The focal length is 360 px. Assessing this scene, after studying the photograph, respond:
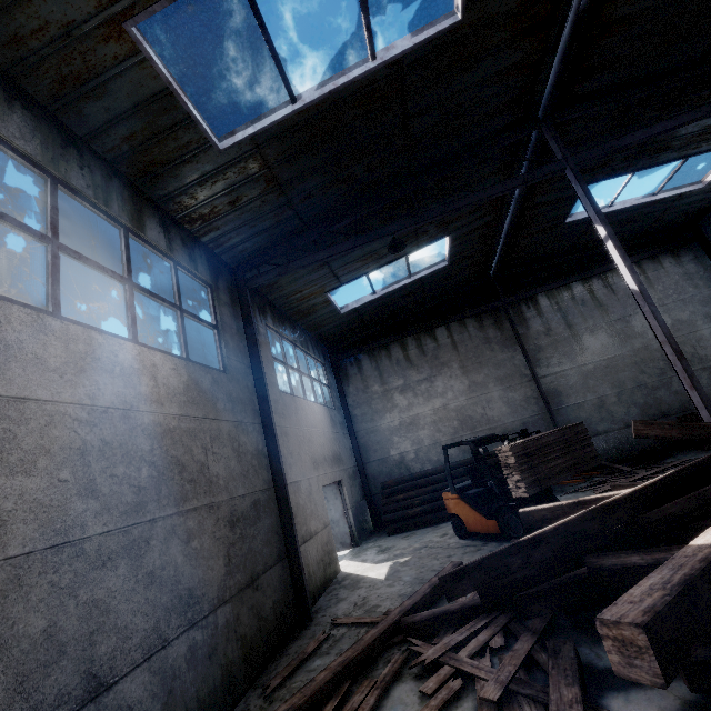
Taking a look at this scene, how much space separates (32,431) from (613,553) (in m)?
5.83

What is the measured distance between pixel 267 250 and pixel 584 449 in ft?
28.7

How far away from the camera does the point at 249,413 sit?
740 centimetres

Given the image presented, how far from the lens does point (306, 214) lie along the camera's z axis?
825cm

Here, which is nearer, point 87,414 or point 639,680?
point 639,680

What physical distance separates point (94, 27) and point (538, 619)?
899 cm

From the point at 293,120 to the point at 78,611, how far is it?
7117mm

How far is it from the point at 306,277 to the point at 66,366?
7.38m

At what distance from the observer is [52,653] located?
2.91 meters

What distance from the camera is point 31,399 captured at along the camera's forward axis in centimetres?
338

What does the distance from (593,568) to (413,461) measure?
11323mm

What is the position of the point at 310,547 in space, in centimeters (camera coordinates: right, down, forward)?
(-104, 441, 818)

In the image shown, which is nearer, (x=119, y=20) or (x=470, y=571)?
(x=470, y=571)

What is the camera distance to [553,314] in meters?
14.8

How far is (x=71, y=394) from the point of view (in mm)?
3777

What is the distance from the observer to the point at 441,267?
1320cm

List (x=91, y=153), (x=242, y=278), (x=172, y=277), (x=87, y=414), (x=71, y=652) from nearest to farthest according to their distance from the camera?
(x=71, y=652), (x=87, y=414), (x=91, y=153), (x=172, y=277), (x=242, y=278)

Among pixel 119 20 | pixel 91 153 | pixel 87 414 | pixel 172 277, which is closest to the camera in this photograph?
pixel 87 414

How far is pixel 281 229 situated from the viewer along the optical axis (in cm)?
838

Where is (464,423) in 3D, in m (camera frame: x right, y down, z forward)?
(4.49, 2.80, 14.59)

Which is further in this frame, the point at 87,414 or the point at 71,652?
the point at 87,414

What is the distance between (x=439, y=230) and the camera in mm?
10938

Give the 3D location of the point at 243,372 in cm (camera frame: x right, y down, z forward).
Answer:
(-243, 38, 775)
